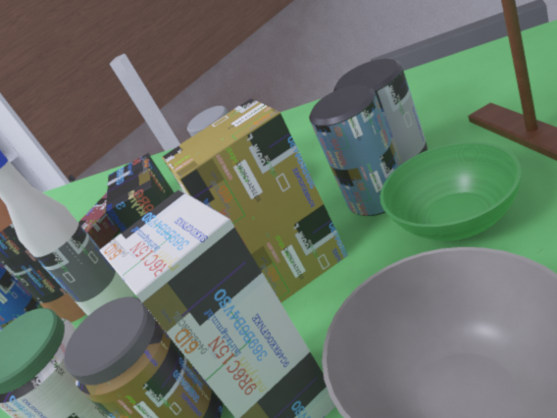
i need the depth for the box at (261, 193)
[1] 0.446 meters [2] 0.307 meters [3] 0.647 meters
1
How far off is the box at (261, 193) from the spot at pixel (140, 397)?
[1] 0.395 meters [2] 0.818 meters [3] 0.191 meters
3
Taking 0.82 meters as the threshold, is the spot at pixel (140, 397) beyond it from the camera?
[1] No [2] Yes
1
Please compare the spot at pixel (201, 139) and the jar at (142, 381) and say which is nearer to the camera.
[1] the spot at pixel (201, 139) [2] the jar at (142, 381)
2
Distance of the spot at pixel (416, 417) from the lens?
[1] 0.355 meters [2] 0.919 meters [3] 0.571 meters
1
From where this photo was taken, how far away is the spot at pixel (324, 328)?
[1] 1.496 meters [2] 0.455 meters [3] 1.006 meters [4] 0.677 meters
2
